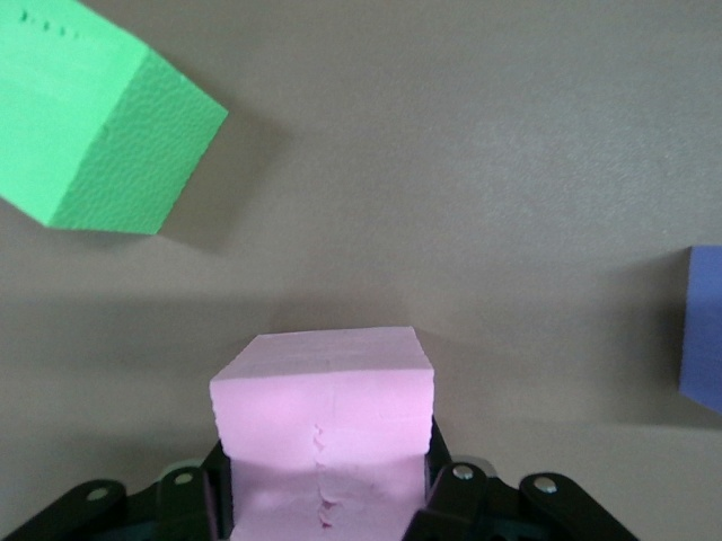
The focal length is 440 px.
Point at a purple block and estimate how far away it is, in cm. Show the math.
Position in the image: (701, 382)
Endpoints: (700, 246), (700, 402)
Size in pixels = 402 - 246 = 156 px
Actual size ~ 5.9 cm
Depth = focal length * actual size / size in pixels = 440 * 5.9 / 156 = 16.6 cm
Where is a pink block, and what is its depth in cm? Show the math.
Position in the image: (322, 410)
Endpoints: (219, 433), (430, 433)
Size in pixels = 430 - 219 = 211 px
Actual size ~ 5.9 cm
Depth = focal length * actual size / size in pixels = 440 * 5.9 / 211 = 12.3 cm
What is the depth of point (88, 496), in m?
0.102
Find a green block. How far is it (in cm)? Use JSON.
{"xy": [106, 130], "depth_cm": 12.4}
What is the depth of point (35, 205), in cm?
12.4
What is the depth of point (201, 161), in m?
0.181
